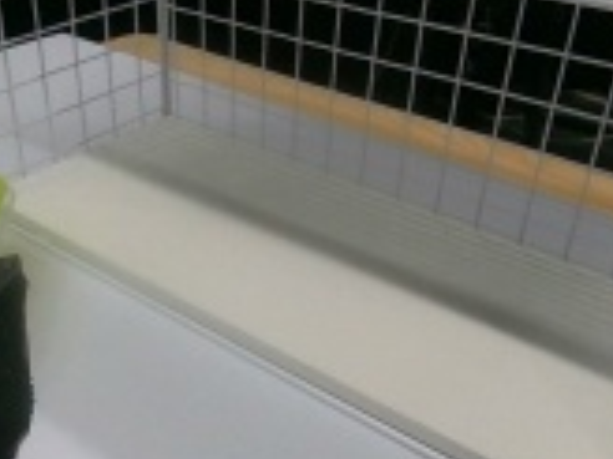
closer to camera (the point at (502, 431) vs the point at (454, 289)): The point at (502, 431).
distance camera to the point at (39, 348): 14.7 in.
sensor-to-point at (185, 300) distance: 15.3 in.
